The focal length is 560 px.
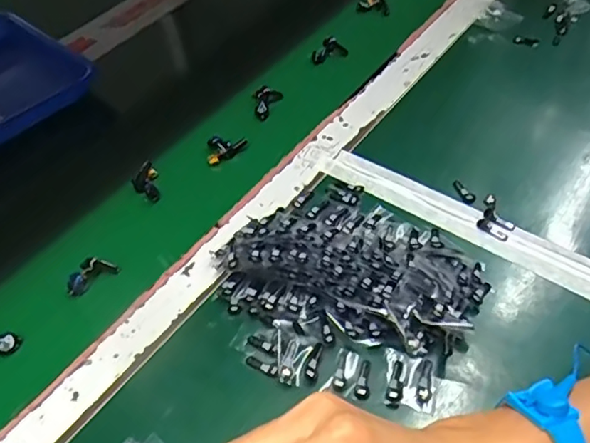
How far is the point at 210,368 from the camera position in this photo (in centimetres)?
40.8

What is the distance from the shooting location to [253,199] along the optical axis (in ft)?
1.675

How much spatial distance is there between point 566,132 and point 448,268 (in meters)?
0.418

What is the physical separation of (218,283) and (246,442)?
0.198m

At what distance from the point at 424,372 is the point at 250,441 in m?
0.168

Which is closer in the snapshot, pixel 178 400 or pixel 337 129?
pixel 178 400

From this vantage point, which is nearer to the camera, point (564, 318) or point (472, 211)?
point (564, 318)

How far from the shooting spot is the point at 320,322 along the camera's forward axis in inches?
16.03

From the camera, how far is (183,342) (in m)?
0.424

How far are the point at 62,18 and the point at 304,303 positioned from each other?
80.9cm

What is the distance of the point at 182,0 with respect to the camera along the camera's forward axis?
76.5cm

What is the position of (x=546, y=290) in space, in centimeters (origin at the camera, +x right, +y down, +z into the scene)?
(19.2, 5.2, 42.9)

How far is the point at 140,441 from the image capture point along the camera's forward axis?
376mm

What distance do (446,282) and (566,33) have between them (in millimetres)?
383

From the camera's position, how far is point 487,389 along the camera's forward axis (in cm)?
37.7

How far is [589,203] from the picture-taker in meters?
0.474

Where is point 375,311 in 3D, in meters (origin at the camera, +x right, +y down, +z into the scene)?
(0.058, 0.065, 0.404)

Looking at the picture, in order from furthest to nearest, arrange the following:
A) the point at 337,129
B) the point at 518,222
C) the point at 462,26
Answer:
the point at 462,26, the point at 337,129, the point at 518,222

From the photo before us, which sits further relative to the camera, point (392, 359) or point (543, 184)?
point (543, 184)

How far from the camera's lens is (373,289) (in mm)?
408

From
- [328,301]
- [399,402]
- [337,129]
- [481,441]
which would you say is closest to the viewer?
[481,441]

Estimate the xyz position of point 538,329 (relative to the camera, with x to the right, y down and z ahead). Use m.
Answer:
(0.179, 0.079, 0.413)

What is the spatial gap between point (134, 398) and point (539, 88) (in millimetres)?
575
